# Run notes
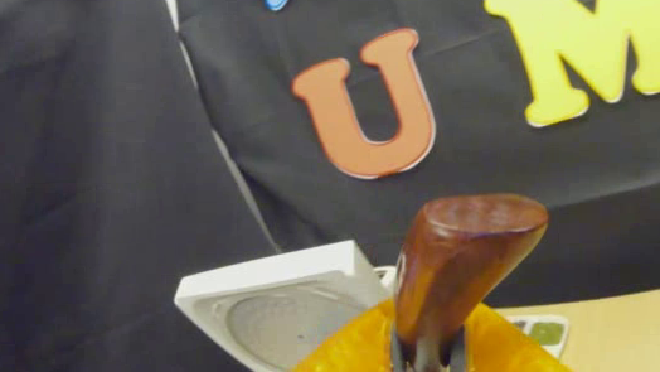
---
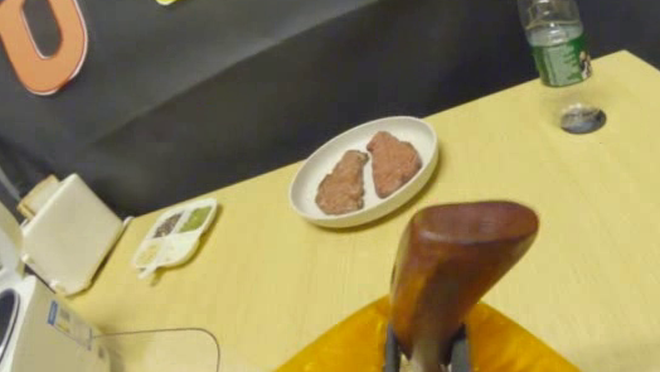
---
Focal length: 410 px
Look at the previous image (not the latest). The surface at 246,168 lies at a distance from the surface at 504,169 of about 577 mm.
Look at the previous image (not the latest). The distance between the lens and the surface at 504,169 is 692 mm.
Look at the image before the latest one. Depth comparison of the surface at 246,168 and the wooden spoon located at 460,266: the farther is the surface at 246,168.
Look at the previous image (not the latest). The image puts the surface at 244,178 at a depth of 962 mm.
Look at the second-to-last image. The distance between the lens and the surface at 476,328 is 115 mm.
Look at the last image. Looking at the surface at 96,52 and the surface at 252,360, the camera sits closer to the surface at 252,360.
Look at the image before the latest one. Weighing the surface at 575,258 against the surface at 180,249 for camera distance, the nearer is the surface at 575,258.
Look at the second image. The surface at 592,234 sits 259 mm from the camera.
